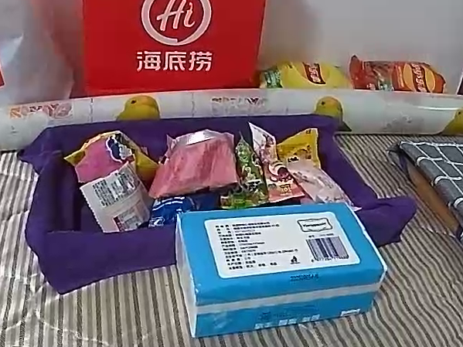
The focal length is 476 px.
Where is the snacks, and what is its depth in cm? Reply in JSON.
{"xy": [207, 171], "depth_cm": 45.0}
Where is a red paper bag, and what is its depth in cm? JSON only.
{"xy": [177, 1], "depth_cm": 52.5}
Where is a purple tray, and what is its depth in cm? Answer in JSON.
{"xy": [77, 240], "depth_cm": 38.1}
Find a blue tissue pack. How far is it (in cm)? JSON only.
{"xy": [277, 271], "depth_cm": 34.8}
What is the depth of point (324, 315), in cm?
38.4
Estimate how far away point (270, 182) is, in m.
0.47
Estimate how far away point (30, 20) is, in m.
0.48
